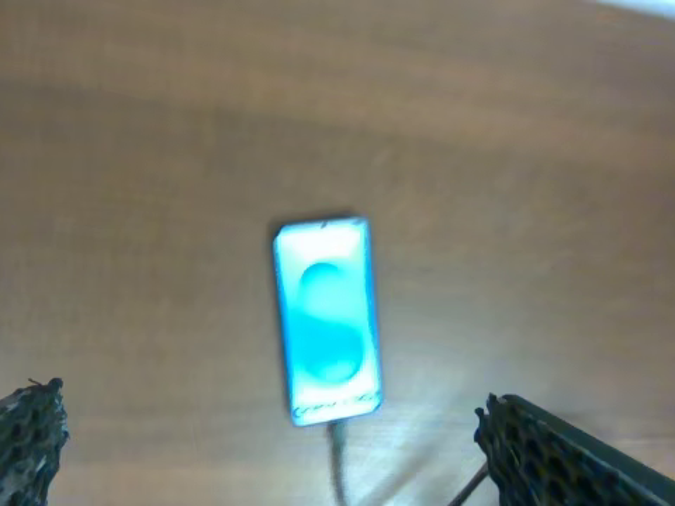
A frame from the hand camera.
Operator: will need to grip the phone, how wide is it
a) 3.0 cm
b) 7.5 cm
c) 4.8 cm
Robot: b) 7.5 cm
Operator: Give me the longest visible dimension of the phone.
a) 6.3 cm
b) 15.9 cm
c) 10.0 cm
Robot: b) 15.9 cm
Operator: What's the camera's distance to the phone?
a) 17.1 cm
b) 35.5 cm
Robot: b) 35.5 cm
